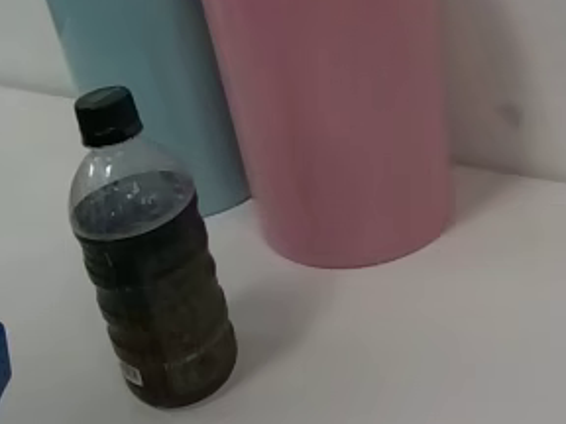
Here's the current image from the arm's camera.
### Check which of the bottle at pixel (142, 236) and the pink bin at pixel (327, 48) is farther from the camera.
the pink bin

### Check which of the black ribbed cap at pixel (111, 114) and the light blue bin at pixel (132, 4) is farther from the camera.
the light blue bin

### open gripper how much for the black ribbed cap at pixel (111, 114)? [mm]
Maybe 28 millimetres.

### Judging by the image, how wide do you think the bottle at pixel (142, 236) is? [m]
0.064 metres wide.

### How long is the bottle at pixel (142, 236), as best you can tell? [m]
Approximately 0.185 metres.

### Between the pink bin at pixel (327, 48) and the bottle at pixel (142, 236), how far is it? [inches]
Approximately 6.2 inches.

